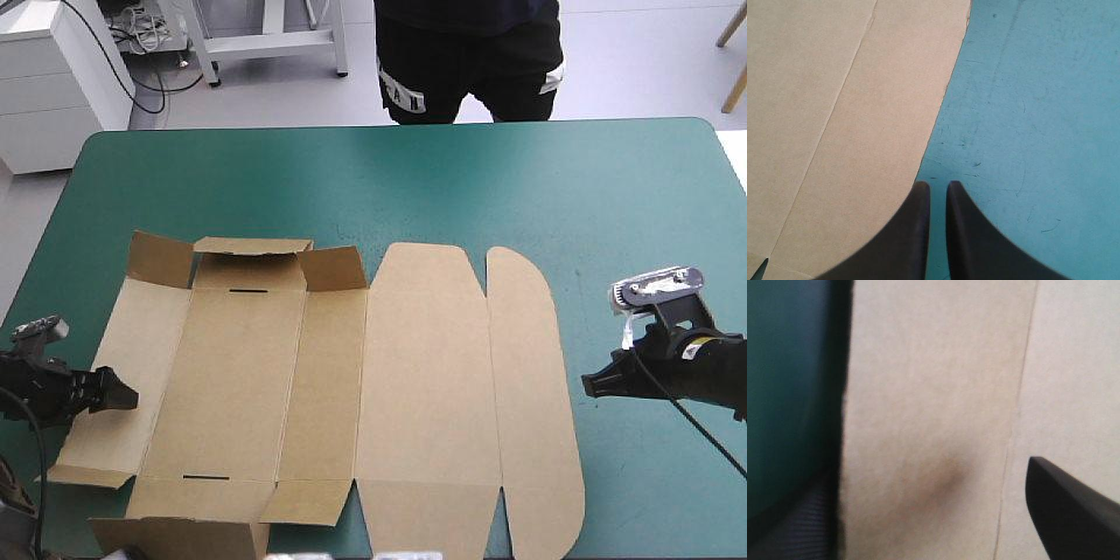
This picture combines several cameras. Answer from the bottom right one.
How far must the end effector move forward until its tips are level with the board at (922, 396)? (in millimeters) Approximately 14mm.
